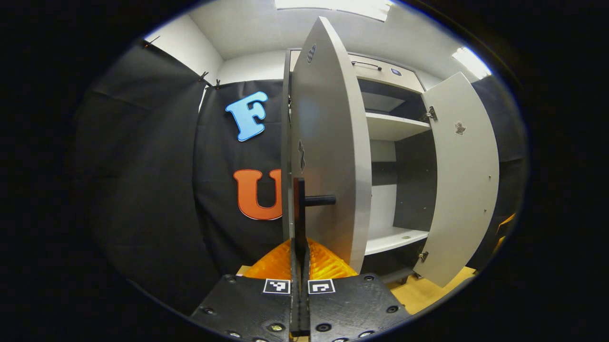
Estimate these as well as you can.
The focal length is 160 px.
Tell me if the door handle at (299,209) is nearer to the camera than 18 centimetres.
Yes.

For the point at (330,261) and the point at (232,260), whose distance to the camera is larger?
The point at (232,260).

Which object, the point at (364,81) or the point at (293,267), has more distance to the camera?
The point at (364,81).

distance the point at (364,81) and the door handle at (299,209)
49 centimetres.

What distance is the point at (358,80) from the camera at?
37 centimetres.

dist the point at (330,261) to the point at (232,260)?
98 centimetres.

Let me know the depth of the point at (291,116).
33 centimetres.

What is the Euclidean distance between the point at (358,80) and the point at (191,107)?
86 centimetres.

